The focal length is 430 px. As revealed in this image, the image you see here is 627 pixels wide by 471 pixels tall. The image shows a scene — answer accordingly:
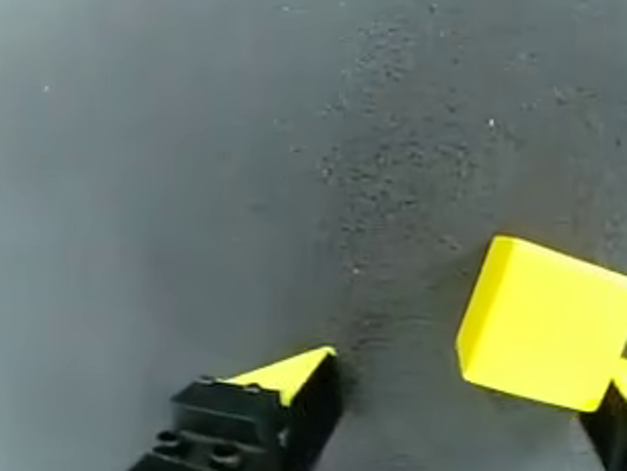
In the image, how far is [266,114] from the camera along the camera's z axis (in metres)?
0.119

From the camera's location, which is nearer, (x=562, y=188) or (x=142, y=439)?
(x=562, y=188)

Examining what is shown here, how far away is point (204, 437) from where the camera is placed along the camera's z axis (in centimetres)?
7.8

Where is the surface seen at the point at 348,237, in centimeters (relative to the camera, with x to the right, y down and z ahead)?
(0.9, 0.1, 11.4)

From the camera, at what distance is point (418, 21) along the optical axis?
107mm

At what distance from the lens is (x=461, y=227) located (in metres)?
0.106

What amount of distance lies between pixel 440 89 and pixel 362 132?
24 millimetres

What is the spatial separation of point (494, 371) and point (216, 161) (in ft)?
0.301

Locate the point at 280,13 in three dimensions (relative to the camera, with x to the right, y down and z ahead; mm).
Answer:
(-14, -65, 118)

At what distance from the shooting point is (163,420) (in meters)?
0.132

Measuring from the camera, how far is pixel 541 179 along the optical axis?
0.327 ft

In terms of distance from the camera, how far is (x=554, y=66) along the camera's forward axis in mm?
97

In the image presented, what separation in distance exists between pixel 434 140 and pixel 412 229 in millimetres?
24

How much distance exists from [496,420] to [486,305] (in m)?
0.045

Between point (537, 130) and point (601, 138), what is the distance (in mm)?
19

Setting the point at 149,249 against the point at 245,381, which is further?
the point at 149,249

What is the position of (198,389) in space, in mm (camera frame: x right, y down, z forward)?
(-26, 32, 87)

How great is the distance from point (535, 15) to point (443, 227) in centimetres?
6.6

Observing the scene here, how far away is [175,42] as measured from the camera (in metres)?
0.128

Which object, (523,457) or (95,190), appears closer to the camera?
(523,457)

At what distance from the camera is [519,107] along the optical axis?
3.96 inches
